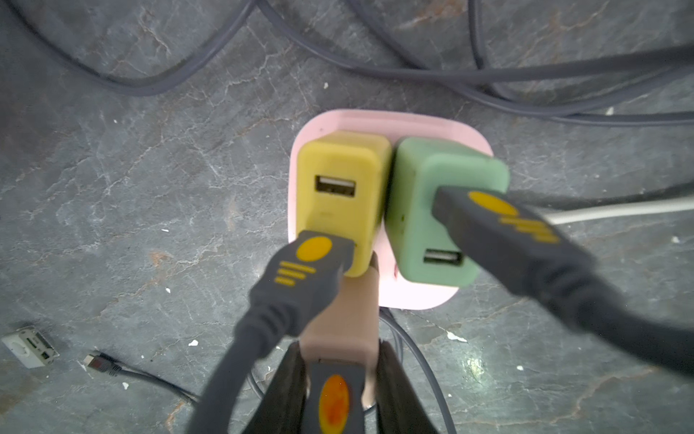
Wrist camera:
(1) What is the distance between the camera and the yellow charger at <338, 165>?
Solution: 75 mm
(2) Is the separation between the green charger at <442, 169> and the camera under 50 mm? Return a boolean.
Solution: False
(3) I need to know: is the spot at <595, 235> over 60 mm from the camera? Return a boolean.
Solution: True
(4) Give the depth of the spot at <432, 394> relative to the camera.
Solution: 204 mm
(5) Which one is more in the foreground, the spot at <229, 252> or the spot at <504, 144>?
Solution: The spot at <504, 144>
